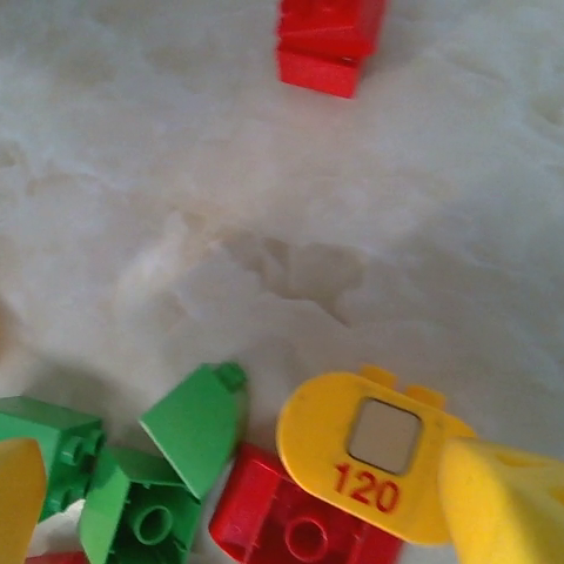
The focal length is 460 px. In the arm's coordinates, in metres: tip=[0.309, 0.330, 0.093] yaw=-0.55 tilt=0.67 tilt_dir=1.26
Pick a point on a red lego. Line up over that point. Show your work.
Red lego: pixel (268, 522)
Spot straight below the gripper: (269, 433)
Error right in the image ≈ -0.002 m
Error up in the image ≈ -0.029 m
Image right, in the arm's axes = (cos(yaw), sin(yaw)) = (cos(-0.55), sin(-0.55)) = (0.853, -0.523)
Image up, in the arm's axes = (-sin(yaw), cos(yaw)) = (0.523, 0.853)
Move = error right × image right + error up × image up = -0.002 × (0.853, -0.523) + (-0.029) × (0.523, 0.853) = (-0.017, -0.024) m
Target = tip + move = (0.309, 0.330) + (-0.017, -0.024) = (0.292, 0.306) m
Distance to move = √((-0.017)² + (-0.024)²) = 0.029 m
Lined up to begin with (within 0.02 m)? 0.029 ≥ 0.02, so no
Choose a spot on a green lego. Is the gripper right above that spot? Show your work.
Green lego: pixel (140, 514)
Spot straight below the gripper: (269, 433)
Error right in the image ≈ -0.044 m
Error up in the image ≈ -0.028 m
Image right, in the arm's axes = (cos(yaw), sin(yaw)) = (cos(-0.55), sin(-0.55)) = (0.853, -0.523)
Image up, in the arm's axes = (-sin(yaw), cos(yaw)) = (0.523, 0.853)
Move = error right × image right + error up × image up = -0.044 × (0.853, -0.523) + (-0.028) × (0.523, 0.853) = (-0.052, -0.001) m
Target = tip + move = (0.309, 0.330) + (-0.052, -0.001) = (0.257, 0.329) m
Distance to move = √((-0.052)² + (-0.001)²) = 0.052 m
Lined up (within 0.02 m)? 0.052 ≥ 0.02, so no
